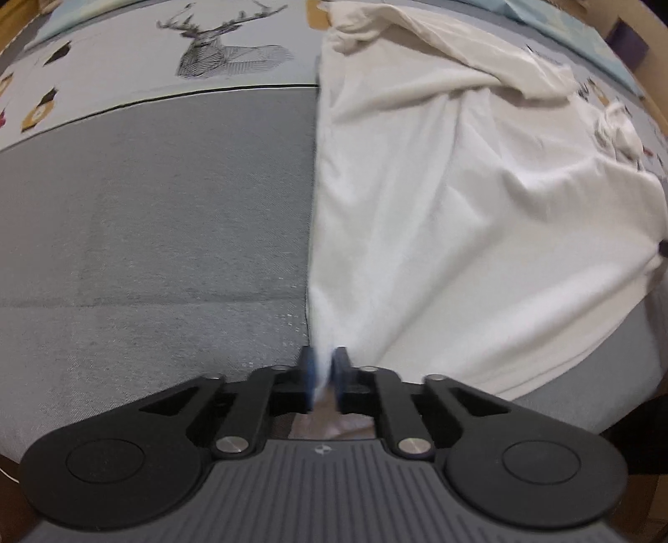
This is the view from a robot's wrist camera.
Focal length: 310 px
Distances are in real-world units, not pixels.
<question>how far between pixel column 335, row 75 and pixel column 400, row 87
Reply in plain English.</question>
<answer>A straight line from pixel column 335, row 75 to pixel column 400, row 87 would be 61 mm long.</answer>
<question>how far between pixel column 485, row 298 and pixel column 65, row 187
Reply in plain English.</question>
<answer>A straight line from pixel column 485, row 298 to pixel column 65, row 187 would be 352 mm long.</answer>
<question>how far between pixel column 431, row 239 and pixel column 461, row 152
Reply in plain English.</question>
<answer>A straight line from pixel column 431, row 239 to pixel column 461, row 152 would be 89 mm long.</answer>
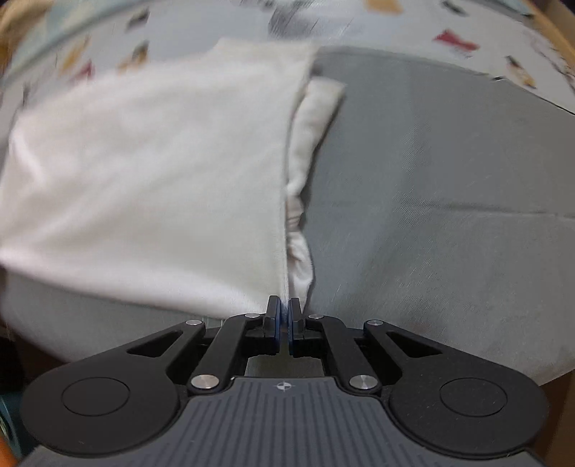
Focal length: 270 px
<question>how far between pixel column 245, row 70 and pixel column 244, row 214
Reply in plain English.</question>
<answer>A straight line from pixel column 245, row 70 to pixel column 244, row 214 would be 170 mm long.</answer>
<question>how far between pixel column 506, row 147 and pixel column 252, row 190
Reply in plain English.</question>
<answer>A straight line from pixel column 506, row 147 to pixel column 252, row 190 would be 280 mm long.</answer>
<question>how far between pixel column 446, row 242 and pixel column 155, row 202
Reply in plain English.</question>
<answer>A straight line from pixel column 446, row 242 to pixel column 155, row 202 would be 238 mm long.</answer>
